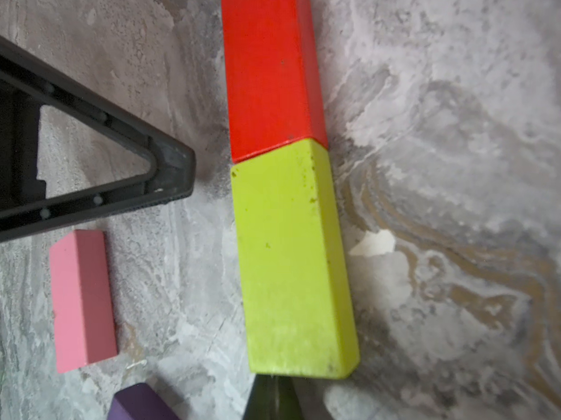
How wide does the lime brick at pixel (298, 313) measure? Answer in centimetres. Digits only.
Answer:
3.1
